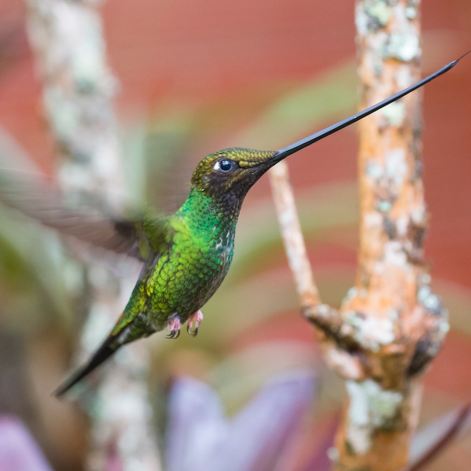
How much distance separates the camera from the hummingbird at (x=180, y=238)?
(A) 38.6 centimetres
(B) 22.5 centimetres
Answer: (A)
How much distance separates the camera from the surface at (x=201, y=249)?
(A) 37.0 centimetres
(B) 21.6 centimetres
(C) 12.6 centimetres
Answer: (A)
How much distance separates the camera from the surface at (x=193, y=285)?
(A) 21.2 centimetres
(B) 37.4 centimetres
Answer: (B)
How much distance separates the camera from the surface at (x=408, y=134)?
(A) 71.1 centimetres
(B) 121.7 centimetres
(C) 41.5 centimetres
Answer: (C)
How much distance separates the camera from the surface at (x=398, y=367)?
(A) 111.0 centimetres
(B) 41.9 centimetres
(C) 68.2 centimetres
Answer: (B)
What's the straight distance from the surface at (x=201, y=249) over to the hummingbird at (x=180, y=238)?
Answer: 1.9 centimetres
